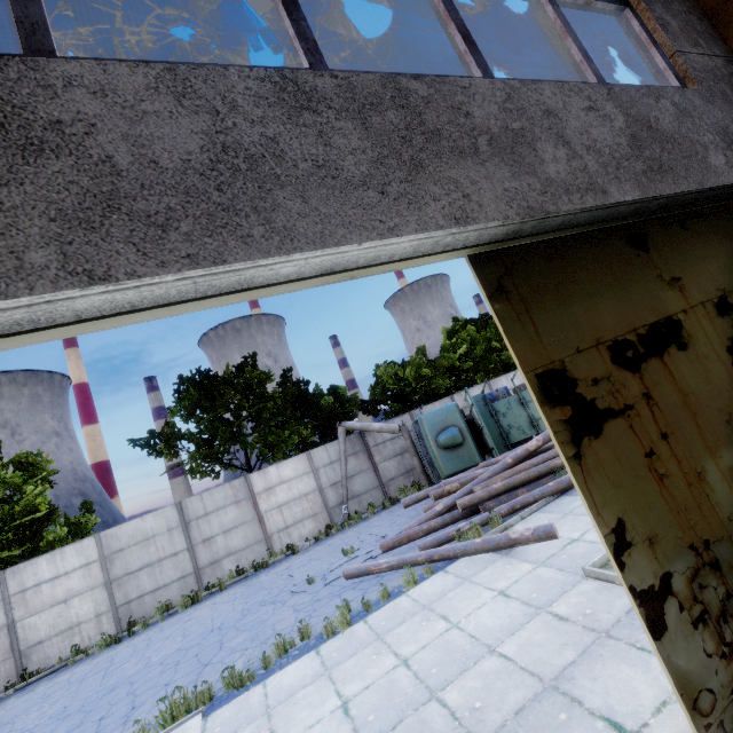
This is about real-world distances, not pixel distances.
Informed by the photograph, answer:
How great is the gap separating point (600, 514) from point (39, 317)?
7.62 feet

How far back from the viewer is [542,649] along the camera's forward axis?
4.68m

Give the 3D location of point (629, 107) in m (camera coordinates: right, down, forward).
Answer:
(1.81, -1.79, 2.53)

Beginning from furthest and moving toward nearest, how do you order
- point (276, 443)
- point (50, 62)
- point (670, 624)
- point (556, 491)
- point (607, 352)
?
point (276, 443), point (556, 491), point (607, 352), point (670, 624), point (50, 62)

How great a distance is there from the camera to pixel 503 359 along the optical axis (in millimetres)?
27797

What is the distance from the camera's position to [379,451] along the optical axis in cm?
1861

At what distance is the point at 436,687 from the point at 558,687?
5.02ft

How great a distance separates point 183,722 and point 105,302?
318 inches

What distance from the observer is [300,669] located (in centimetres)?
645

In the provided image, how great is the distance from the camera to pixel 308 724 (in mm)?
5023

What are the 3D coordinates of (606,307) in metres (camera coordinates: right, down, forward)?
(1.40, -0.34, 2.14)

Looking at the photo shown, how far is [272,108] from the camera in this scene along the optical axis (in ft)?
5.00

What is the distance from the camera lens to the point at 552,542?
7.38m

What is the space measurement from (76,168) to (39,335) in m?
0.55

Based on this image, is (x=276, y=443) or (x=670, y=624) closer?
(x=670, y=624)

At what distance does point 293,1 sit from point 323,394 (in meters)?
20.9

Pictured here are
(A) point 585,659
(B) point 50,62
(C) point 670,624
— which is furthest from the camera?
(A) point 585,659

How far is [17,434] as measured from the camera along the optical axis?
7531cm

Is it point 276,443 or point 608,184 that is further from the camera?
point 276,443

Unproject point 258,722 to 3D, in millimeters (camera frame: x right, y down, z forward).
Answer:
(-1622, 5329, 5492)

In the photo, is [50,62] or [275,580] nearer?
[50,62]

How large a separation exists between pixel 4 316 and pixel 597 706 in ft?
18.1

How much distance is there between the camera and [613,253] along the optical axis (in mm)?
2322
